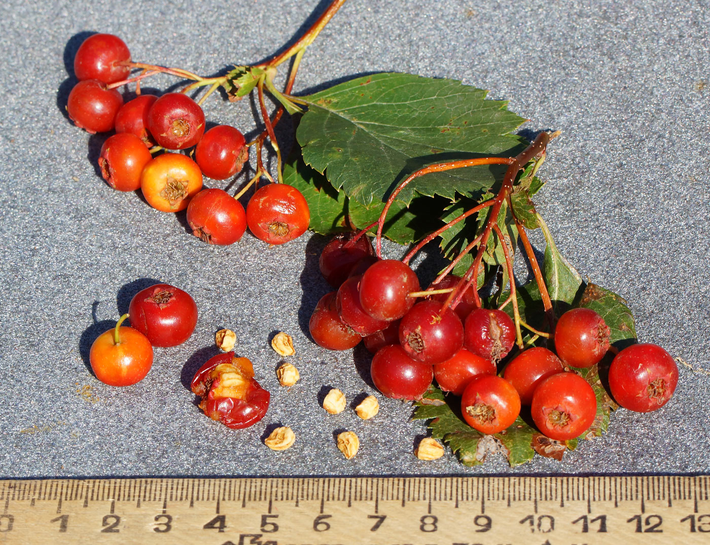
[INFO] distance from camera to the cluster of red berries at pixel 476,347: 169 millimeters
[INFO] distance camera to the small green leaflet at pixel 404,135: 203 millimeters
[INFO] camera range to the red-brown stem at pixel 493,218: 173 millimeters
